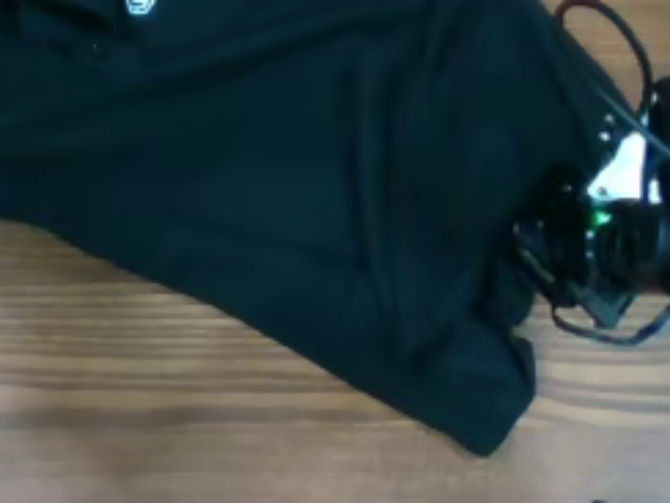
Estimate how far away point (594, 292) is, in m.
0.815
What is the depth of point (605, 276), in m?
0.771
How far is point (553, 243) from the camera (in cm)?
80.4
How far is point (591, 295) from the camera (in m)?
0.814
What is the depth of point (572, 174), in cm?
81.2
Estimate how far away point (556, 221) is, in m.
0.806
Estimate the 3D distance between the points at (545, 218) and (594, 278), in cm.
4.8
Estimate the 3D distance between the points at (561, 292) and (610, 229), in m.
0.080
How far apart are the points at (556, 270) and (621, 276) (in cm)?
4.7
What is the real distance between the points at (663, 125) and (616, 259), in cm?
8.5
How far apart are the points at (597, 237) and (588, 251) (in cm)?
1.1
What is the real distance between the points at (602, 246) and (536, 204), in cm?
5.2
